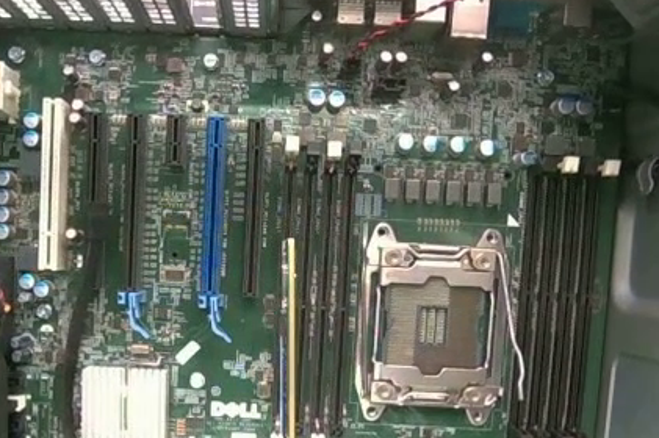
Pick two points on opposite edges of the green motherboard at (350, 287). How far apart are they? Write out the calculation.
Actual size ≈ 30.4 cm
Edges: (21, 287), (606, 287)
Size in pixels = 606 - 21 = 585 px
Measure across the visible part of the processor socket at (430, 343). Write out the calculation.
Actual size ≈ 8.3 cm
Edges: (427, 405), (435, 244)
Size in pixels = √((435 - 427)² + (405 - 244)²) = 161 px
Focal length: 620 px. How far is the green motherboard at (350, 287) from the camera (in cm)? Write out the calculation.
Distance from the camera = focal length · actual size / size in pixels = 620 · 30.4 / 585 = 32.2 cm
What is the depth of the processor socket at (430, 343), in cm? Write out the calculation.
Distance from the camera = focal length · actual size / size in pixels = 620 · 8.3 / 161 = 32.0 cm
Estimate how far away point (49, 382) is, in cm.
32.9
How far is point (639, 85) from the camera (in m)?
0.304
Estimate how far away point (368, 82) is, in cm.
31.4
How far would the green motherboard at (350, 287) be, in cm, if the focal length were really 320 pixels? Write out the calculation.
Distance from the camera = focal length · actual size / size in pixels = 320 · 30.4 / 585 = 16.6 cm
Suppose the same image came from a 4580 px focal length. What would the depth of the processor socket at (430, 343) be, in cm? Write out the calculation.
Distance from the camera = focal length · actual size / size in pixels = 4580 · 8.3 / 161 = 236.1 cm
